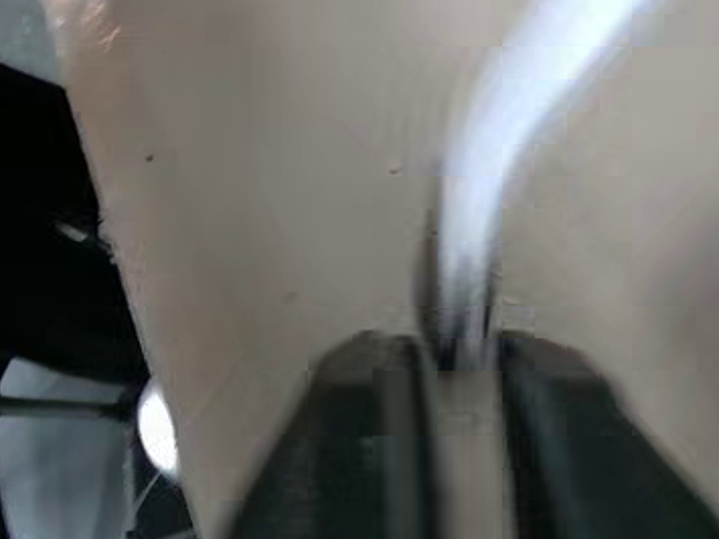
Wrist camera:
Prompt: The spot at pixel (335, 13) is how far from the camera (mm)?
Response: around 172 millimeters

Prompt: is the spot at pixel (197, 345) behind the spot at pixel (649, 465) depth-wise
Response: yes

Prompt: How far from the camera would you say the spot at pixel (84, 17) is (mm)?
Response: around 245 millimeters

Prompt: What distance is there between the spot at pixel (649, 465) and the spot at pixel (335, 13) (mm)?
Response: around 131 millimeters

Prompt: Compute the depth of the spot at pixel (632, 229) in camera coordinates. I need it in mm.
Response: around 116 millimeters

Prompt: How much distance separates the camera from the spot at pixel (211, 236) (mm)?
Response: around 178 millimeters

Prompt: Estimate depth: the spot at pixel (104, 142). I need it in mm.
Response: around 217 millimeters

